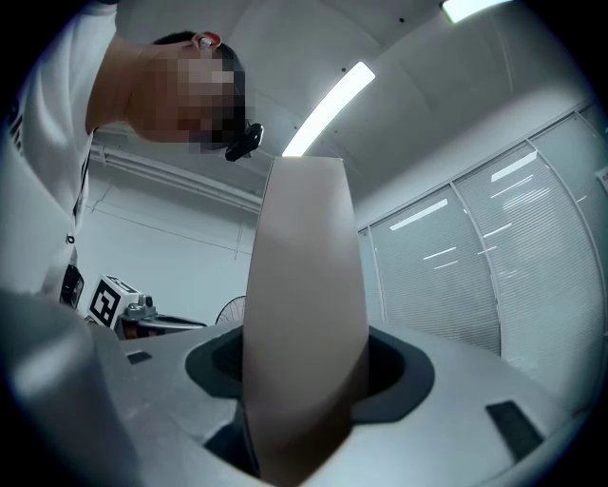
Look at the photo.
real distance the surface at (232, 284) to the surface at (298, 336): 2.21 m
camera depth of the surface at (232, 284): 1.92 m
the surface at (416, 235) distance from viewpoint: 1.32 m
